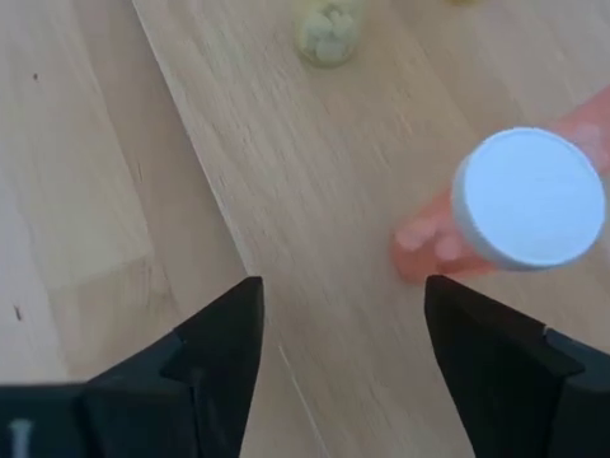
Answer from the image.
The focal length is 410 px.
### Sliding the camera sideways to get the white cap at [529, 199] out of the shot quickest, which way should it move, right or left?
Left

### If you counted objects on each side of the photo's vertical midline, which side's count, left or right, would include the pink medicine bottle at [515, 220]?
Right

